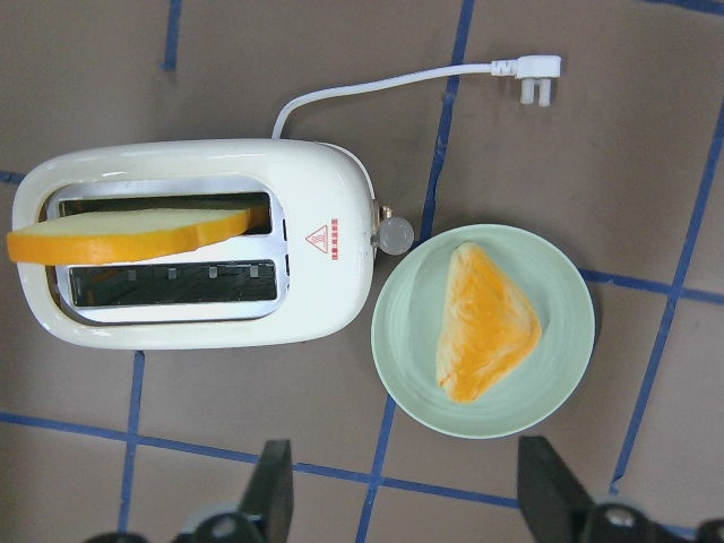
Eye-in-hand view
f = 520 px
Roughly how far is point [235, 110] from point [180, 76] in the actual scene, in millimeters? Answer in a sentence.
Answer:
The real-world distance between point [235, 110] and point [180, 76] is approximately 55mm.
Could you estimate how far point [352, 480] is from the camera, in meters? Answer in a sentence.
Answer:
In camera coordinates, point [352, 480] has a depth of 0.525m.
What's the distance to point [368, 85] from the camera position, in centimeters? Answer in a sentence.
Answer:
Along the camera's viewing axis, point [368, 85] is 44.7cm out.
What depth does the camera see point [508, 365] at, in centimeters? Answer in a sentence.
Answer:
The camera is separated from point [508, 365] by 46.8cm.
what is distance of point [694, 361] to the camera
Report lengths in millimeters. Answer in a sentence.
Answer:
From the viewpoint of this photo, point [694, 361] is 497mm away.
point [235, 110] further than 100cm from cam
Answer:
no
